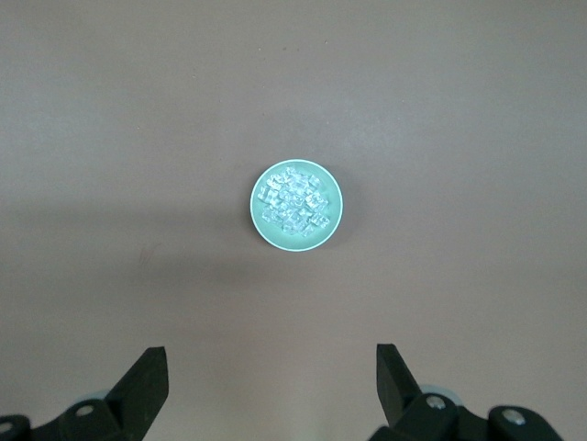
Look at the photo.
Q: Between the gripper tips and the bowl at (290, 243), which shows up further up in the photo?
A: the bowl at (290, 243)
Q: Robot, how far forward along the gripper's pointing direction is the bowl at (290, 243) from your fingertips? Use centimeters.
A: approximately 38.1 centimeters
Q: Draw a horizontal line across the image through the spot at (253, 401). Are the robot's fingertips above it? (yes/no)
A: yes
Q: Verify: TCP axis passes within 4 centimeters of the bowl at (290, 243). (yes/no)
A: yes
